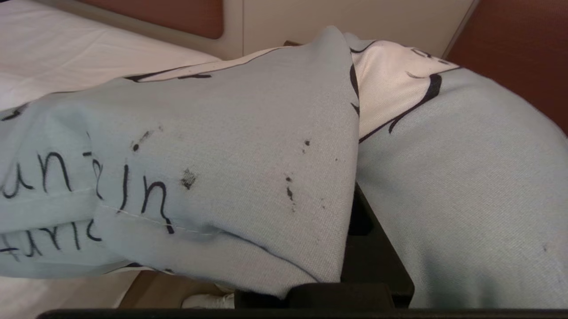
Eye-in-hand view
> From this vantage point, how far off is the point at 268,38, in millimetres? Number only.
799
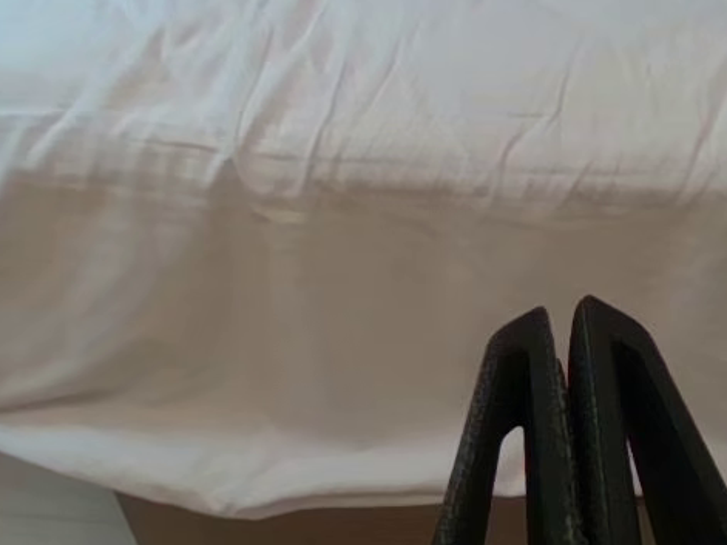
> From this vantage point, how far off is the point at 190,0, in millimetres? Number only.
694
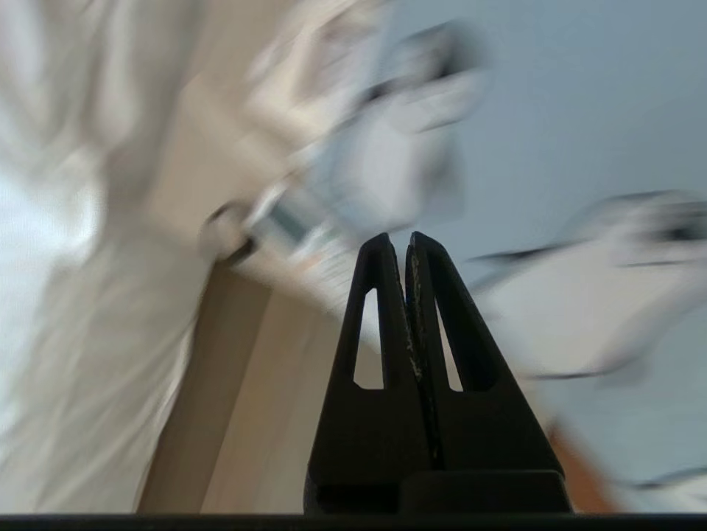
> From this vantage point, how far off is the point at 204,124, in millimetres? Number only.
529
